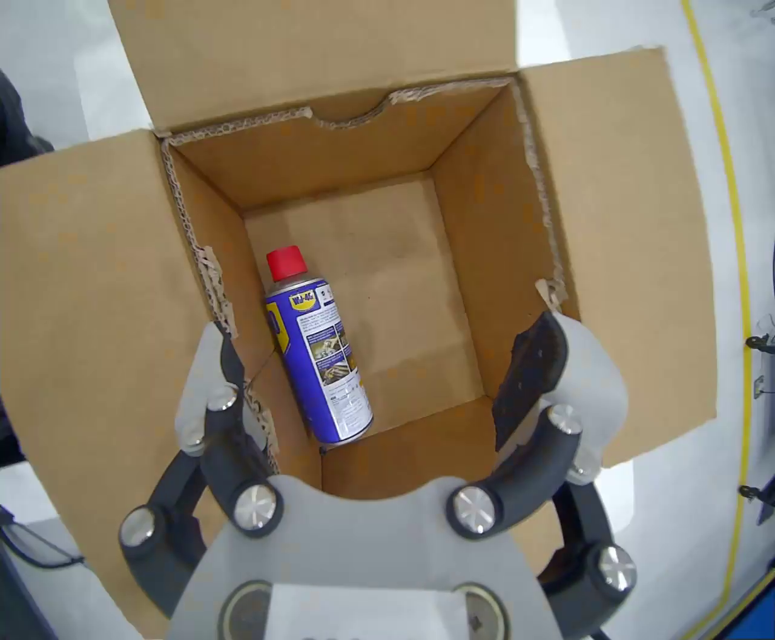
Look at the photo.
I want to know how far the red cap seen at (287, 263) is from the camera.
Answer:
~26.9 cm.
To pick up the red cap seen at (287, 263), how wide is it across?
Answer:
~3.1 cm.
